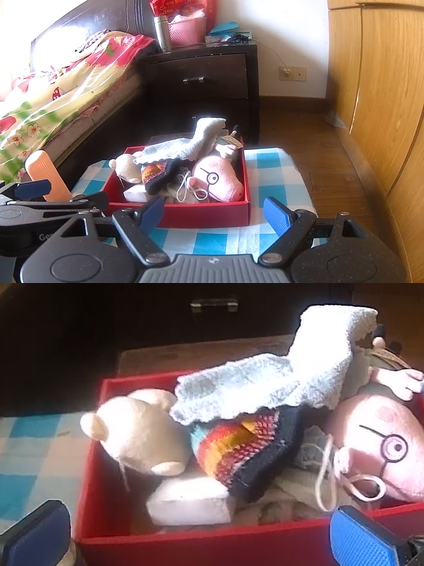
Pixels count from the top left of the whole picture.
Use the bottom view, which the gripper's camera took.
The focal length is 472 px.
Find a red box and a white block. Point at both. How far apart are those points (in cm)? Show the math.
Red box: at (267, 551), depth ≈ 30.5 cm
White block: at (189, 504), depth ≈ 32.4 cm
Difference across the image ≈ 6.1 cm
Depth difference = 32.4 - 30.5 = 1.9 cm
Straight-line distance = sqrt(difference across the image^2 + depth difference^2) = sqrt(6.1^2 + 1.9^2) = 6.4 cm
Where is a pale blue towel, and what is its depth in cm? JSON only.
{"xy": [267, 381], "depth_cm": 36.7}
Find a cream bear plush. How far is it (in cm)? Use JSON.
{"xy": [142, 435], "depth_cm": 35.4}
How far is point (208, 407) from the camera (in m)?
0.351
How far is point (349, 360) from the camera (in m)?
0.355
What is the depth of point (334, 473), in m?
0.322
